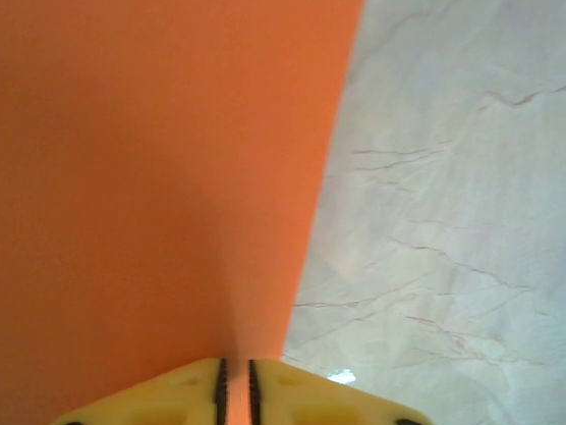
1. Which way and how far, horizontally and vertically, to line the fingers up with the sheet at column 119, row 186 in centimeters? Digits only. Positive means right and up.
-2.2, 4.6
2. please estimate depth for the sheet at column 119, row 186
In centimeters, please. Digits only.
7.5
